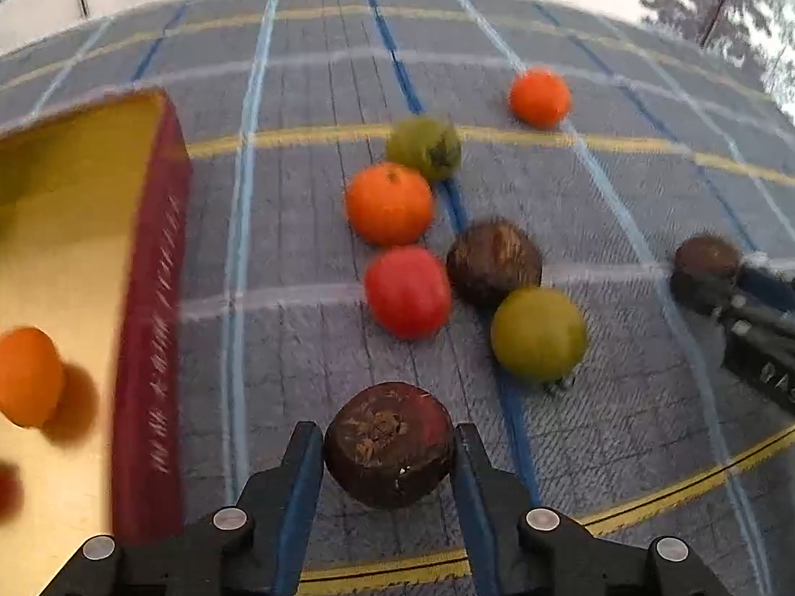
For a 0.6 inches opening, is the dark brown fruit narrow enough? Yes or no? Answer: no
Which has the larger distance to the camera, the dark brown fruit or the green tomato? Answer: green tomato
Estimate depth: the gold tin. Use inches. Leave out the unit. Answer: 7.3
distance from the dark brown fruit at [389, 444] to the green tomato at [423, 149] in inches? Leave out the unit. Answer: 5.5
